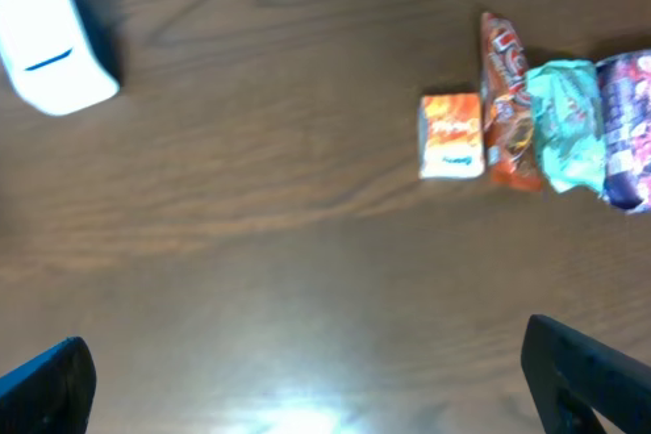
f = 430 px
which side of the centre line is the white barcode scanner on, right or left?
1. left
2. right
1.
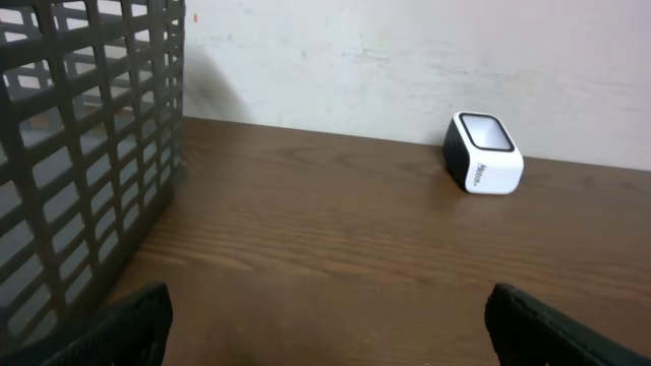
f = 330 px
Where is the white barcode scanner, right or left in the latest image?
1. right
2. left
1.
